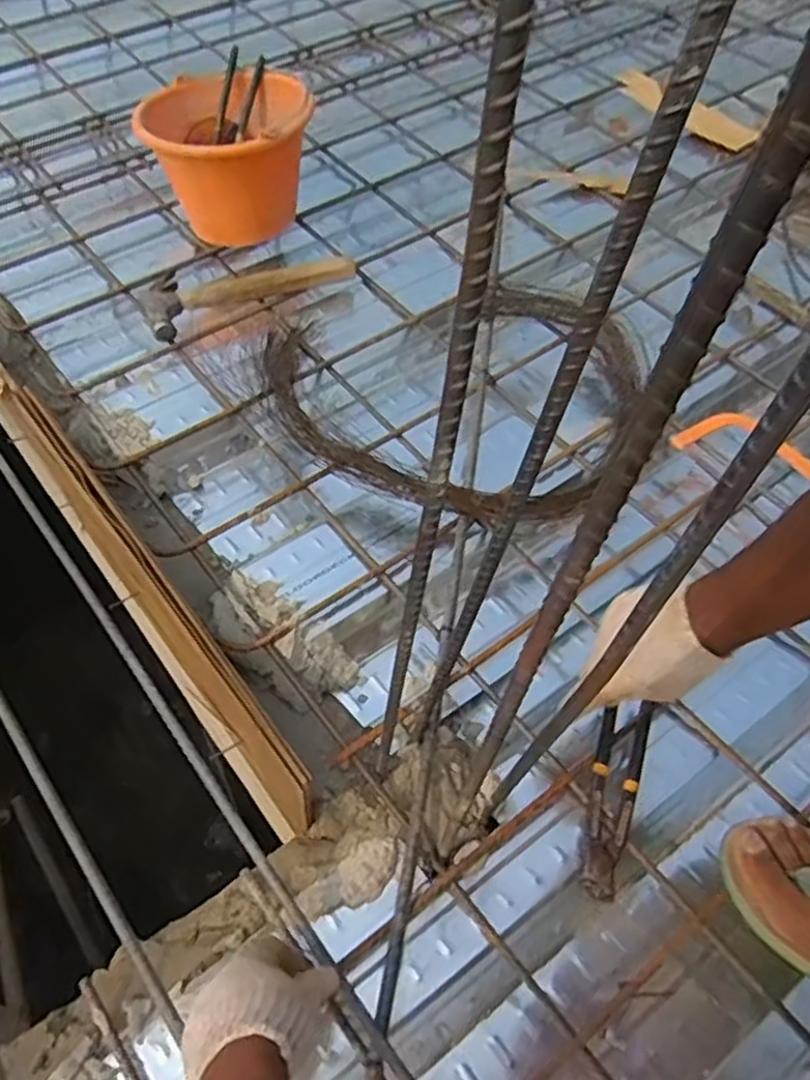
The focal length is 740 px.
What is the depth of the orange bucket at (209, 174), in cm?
108.2
